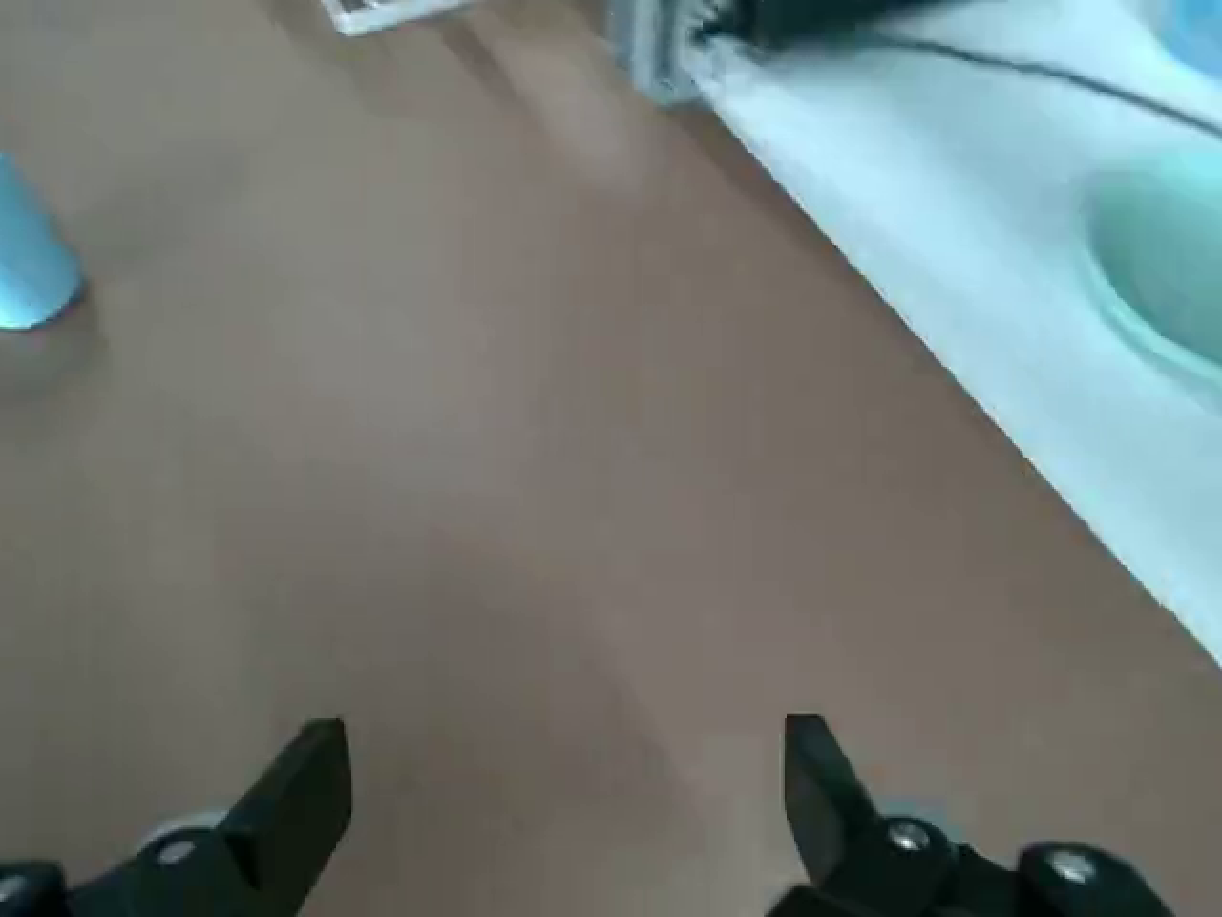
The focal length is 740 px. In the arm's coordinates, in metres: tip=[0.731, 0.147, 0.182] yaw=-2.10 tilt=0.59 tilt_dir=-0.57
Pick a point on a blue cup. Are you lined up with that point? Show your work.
Blue cup: pixel (41, 272)
Spot straight below the gripper: (587, 781)
Error right in the image ≈ -0.301 m
Error up in the image ≈ 0.257 m
Image right, in the arm's axes = (cos(yaw), sin(yaw)) = (cos(-2.10), sin(-2.10)) = (-0.505, -0.863)
Image up, in the arm's axes = (-sin(yaw), cos(yaw)) = (0.863, -0.505)
Move = error right × image right + error up × image up = -0.301 × (-0.505, -0.863) + 0.257 × (0.863, -0.505) = (0.374, 0.130) m
Target = tip + move = (0.731, 0.147) + (0.374, 0.130) = (1.105, 0.277) m
Length of the move = √(0.374² + 0.130²) = 0.396 m
Lined up (within 0.02 m)? 0.396 ≥ 0.02, so no
